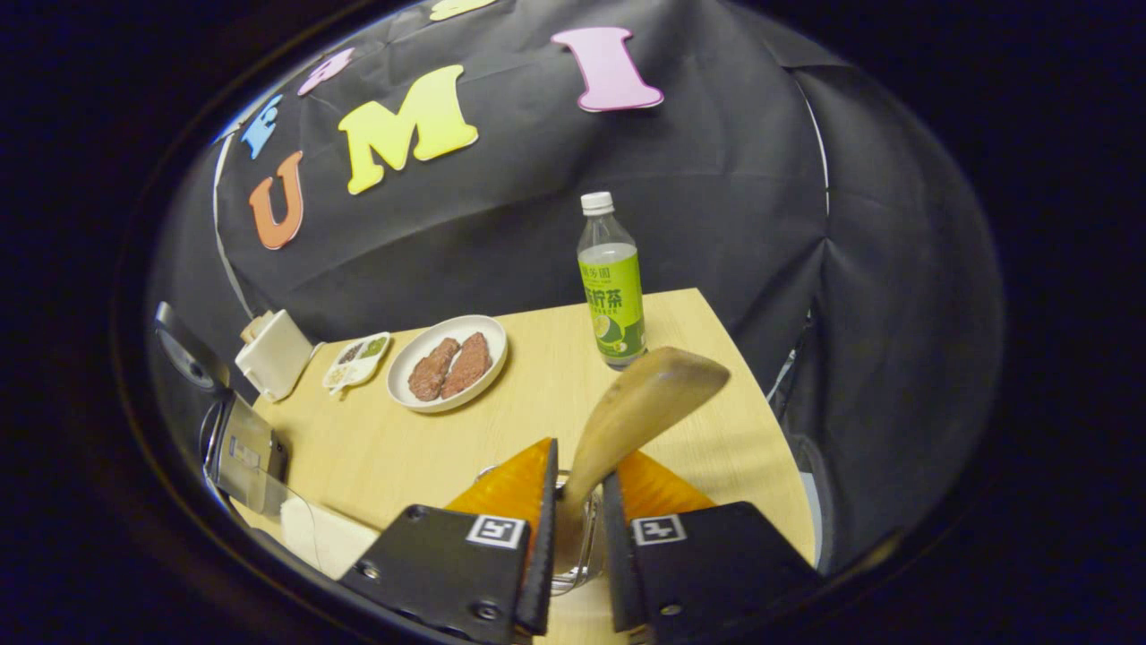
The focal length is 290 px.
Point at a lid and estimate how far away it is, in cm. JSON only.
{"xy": [598, 200], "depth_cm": 24.4}
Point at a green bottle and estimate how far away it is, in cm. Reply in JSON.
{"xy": [606, 247], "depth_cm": 26.5}
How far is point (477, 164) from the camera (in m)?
0.464
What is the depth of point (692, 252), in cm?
54.9
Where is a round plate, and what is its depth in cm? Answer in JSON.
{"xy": [455, 330], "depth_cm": 47.1}
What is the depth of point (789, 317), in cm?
60.3
